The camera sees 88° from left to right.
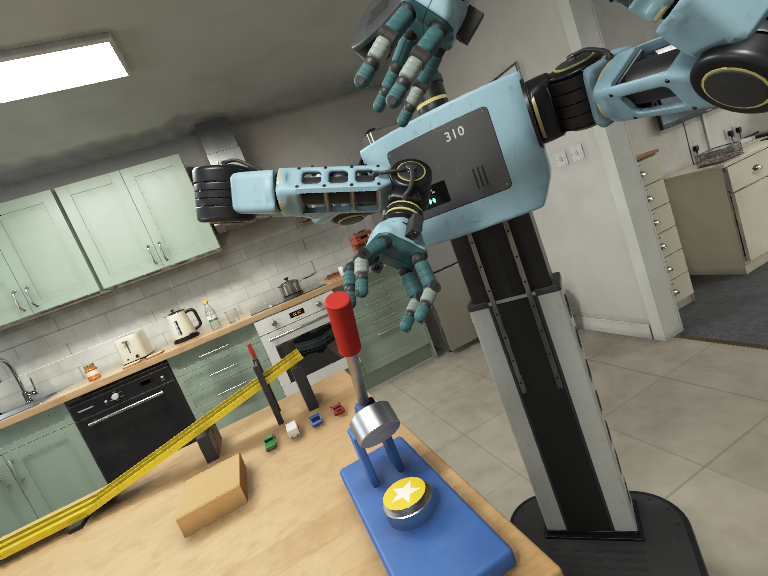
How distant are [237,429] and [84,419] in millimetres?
1971

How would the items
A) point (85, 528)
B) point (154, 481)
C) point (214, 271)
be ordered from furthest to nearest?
point (214, 271) → point (154, 481) → point (85, 528)

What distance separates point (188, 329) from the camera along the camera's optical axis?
287.5cm

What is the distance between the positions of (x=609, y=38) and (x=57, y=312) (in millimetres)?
4353

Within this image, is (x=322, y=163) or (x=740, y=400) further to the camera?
(x=322, y=163)

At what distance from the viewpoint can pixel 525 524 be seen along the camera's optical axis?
3.676 ft

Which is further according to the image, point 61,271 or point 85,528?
point 61,271

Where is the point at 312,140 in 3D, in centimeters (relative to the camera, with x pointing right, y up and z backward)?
(-62.5, 128.9, -349.5)

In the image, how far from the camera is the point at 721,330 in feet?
7.00

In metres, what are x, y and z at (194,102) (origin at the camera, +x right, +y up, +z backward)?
(-1.269, 1.242, -2.678)

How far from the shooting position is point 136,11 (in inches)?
66.97

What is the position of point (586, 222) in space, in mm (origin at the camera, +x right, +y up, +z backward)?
(1225, 396, -2420)

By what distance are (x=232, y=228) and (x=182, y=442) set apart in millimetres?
2449

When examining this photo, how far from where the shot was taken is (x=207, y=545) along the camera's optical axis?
2.263 ft

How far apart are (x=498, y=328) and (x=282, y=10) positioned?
206.2 cm

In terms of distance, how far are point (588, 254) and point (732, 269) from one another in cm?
111.9

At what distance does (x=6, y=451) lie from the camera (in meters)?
2.37

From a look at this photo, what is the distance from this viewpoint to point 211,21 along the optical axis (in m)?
1.95

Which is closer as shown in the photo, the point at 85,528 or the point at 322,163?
the point at 85,528

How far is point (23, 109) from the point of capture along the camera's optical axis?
2.06 m

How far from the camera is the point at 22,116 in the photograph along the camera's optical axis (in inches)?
83.18

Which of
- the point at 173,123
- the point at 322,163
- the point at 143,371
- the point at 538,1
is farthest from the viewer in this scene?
the point at 322,163

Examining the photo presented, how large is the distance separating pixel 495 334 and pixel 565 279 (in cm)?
207.2
